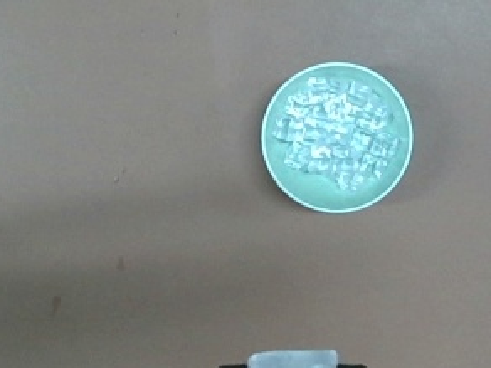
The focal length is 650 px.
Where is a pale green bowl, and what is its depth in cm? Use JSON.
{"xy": [313, 190], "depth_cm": 60.2}
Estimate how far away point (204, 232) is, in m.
0.64
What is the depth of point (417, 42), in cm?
61.6
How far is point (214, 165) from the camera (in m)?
0.63
